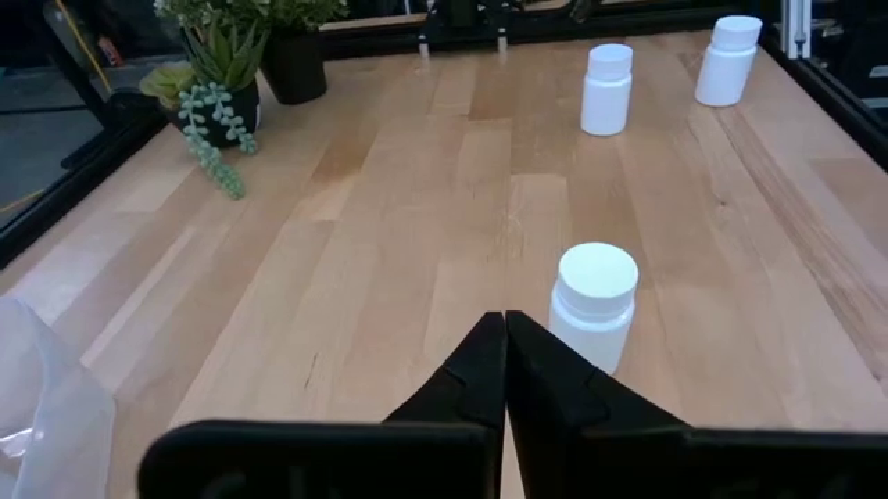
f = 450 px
Would the bottle located at (x=593, y=291) need a longer hook than the white cap located at (x=612, y=54) to pull it in to the camera? Answer: no
Does a rightward nudge carry the white cap located at (x=612, y=54) away from the centre or toward the centre of the image? Answer: away from the centre
Viewing this photo on a small screen that starts at the top and scrolls down, which of the white cap located at (x=612, y=54) or the bottle located at (x=593, y=291) comes into view last? Answer: the bottle
